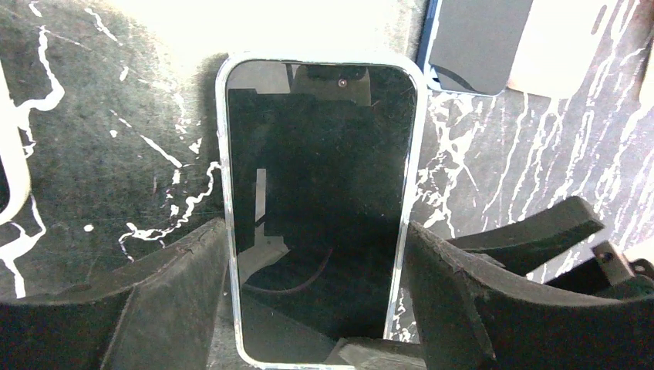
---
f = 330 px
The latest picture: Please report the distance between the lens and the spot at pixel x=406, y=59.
approximately 0.116 m
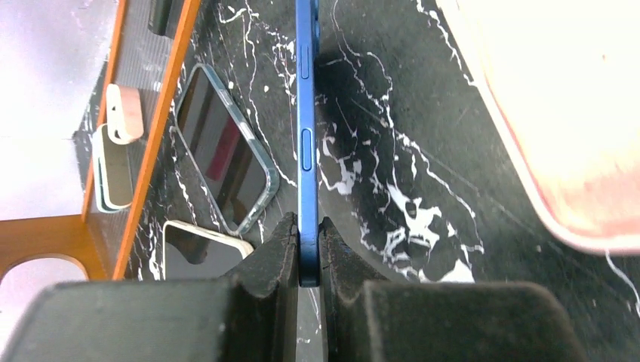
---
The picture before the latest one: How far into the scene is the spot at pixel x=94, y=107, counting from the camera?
approximately 0.117 m
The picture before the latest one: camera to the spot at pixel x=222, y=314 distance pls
approximately 0.174 m
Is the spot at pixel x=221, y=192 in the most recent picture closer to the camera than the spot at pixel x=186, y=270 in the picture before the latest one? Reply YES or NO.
NO
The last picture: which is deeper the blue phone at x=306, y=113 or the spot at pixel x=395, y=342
the blue phone at x=306, y=113
